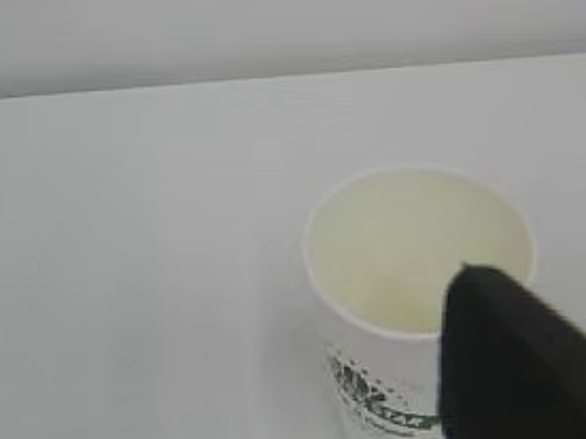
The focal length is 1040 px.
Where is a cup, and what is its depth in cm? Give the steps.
Location: (391, 234)
Endpoints: (344, 428), (452, 172)
Size in pixels = sqrt((452 - 344)**2 + (428 - 172)**2) = 278 px
Actual size ~ 11.5 cm
Distance = focal length * actual size / size in pixels = 1040 * 11.5 / 278 = 43.0 cm
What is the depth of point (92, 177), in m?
0.611
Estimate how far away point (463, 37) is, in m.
0.672
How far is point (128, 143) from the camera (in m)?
0.633
